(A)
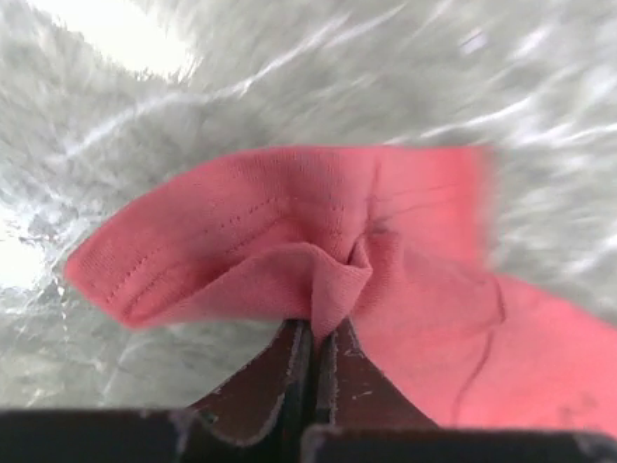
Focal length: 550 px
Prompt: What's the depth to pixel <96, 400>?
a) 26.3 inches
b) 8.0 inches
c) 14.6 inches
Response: b

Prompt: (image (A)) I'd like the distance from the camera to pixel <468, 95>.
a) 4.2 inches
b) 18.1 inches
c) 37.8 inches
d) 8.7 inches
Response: d

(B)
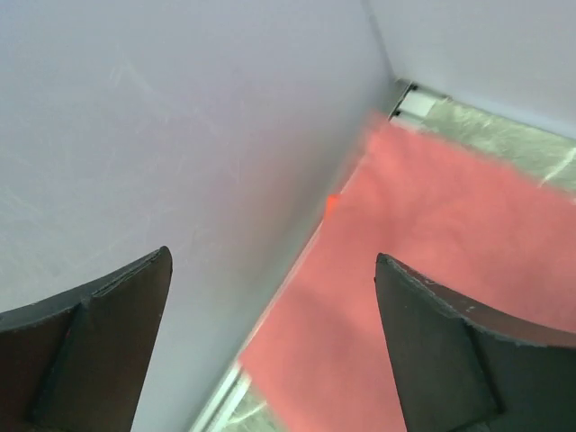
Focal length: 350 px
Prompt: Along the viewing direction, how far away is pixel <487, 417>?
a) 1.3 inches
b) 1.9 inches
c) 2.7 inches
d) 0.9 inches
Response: c

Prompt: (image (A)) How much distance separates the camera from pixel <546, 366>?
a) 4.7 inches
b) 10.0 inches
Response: b

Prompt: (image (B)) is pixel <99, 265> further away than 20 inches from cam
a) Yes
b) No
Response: b

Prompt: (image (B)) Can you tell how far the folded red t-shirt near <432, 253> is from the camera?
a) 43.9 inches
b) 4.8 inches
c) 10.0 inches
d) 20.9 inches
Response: c

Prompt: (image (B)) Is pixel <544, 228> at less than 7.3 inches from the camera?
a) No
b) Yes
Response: a

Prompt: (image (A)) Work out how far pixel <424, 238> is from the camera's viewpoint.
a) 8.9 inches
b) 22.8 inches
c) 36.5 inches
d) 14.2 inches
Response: a

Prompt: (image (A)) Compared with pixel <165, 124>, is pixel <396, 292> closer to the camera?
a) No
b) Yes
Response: a

